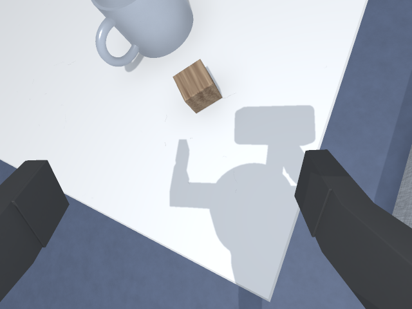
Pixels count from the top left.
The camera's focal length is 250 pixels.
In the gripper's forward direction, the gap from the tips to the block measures 153mm.
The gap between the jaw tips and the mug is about 216mm.
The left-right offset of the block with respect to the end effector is 6mm to the right.
